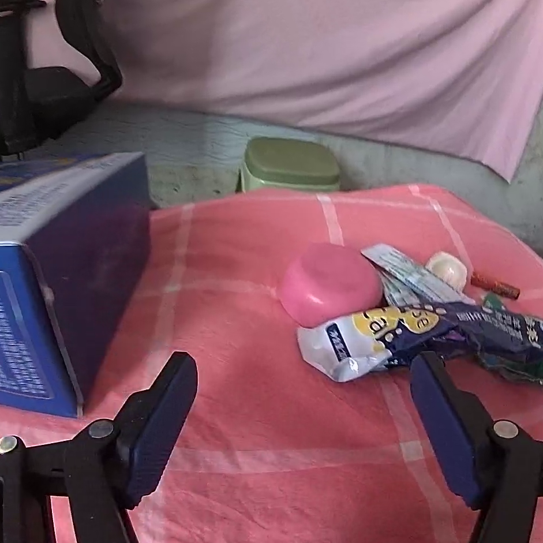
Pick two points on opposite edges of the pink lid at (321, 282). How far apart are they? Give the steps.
True size ≈ 5.6 cm
Edges: (279, 297), (372, 265)
Apparent size = √((372 − 279)² + (297 − 265)²) = 98 px
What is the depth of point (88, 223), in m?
0.12
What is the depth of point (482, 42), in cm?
76.5
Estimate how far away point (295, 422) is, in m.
0.13
